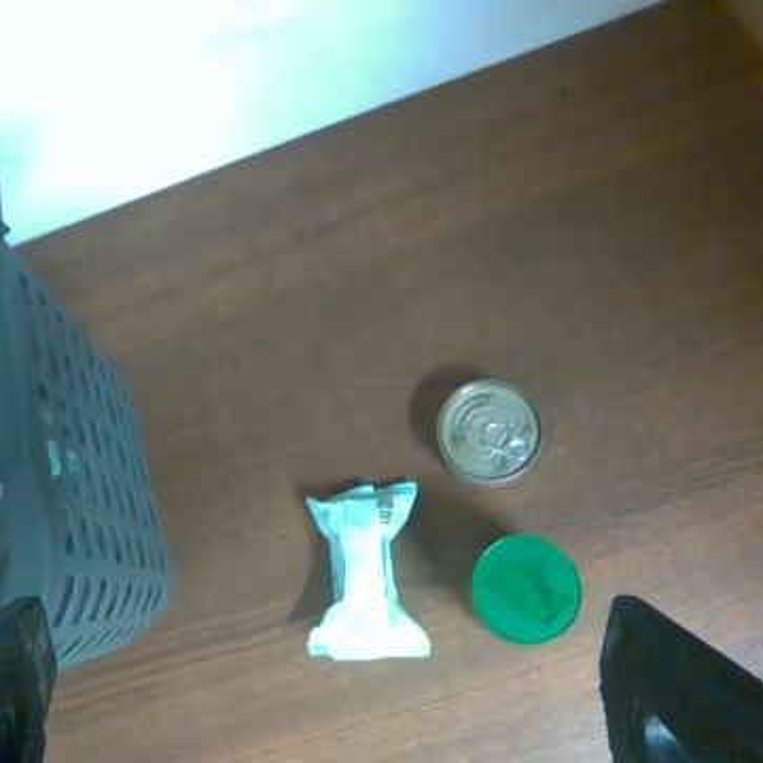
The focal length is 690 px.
Relative to the gripper, how far over to the left or right is the tin can in inches? Reply in plain English.
Answer: 4.5 in to the right, approximately.
How far is the tin can beyond where the jaws currently end, along the gripper axis in inches? Reply in plain English.
Answer: 14.5 in or so.
